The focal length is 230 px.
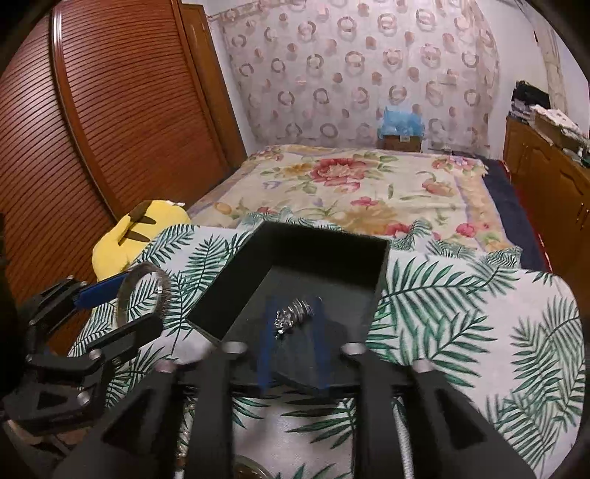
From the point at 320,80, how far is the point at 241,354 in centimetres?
201.0

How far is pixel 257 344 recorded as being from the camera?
0.083 metres

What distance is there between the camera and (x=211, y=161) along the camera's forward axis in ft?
3.724

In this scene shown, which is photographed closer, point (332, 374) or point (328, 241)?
point (332, 374)

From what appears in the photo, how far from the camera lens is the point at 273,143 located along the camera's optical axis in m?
2.062

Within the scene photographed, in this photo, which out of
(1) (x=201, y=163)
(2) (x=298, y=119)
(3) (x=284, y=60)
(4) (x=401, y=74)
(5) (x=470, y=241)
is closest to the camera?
(5) (x=470, y=241)

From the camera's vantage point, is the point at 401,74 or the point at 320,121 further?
the point at 320,121

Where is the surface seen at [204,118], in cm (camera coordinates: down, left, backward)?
(-70.6, 48.5, -101.5)

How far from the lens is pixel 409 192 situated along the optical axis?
0.800 m

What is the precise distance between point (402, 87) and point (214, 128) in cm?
143.4

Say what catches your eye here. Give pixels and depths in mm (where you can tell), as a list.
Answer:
- box (295, 240): 222 mm
- wooden shutter door (111, 111)

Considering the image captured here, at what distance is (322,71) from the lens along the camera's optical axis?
1.414 meters

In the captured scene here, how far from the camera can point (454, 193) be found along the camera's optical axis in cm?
72.9

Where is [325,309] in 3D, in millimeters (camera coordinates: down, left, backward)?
(57, -30, -207)

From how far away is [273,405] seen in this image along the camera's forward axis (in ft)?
0.491

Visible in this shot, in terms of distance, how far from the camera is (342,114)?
163.8cm

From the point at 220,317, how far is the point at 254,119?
2.199 metres

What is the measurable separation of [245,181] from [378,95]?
133.4 cm
